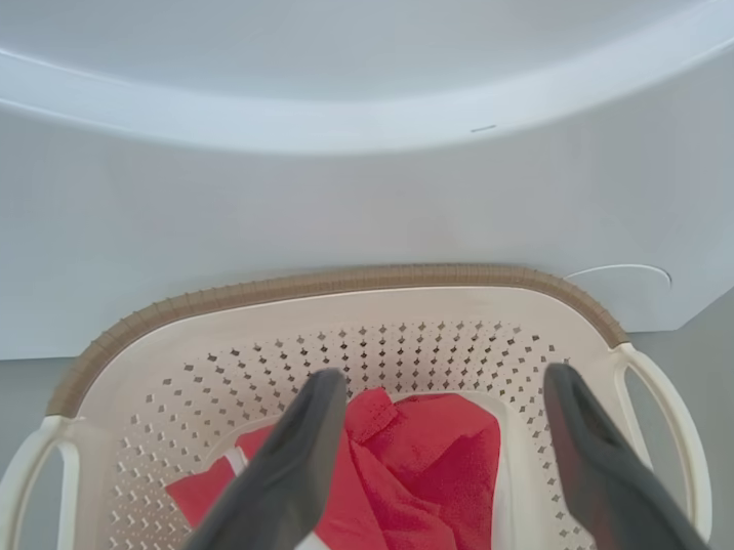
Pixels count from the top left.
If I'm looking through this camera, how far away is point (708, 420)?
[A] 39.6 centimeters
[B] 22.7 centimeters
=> A
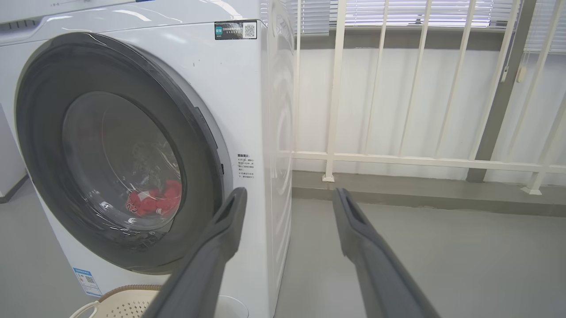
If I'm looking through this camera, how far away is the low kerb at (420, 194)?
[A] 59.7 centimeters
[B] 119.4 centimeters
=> B
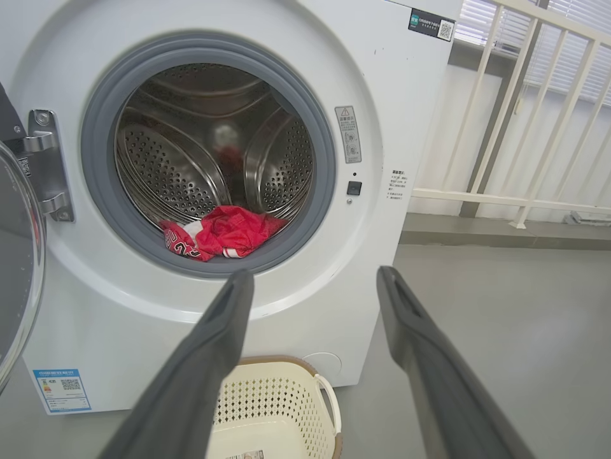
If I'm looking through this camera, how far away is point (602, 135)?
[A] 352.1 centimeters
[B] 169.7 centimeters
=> B
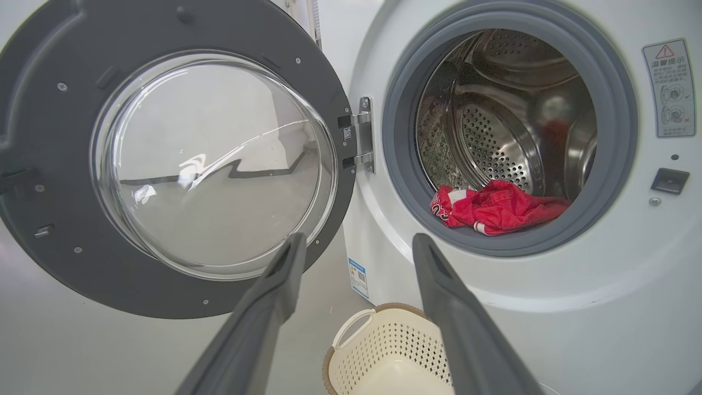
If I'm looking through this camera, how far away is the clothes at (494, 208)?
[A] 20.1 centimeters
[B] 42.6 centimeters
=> B
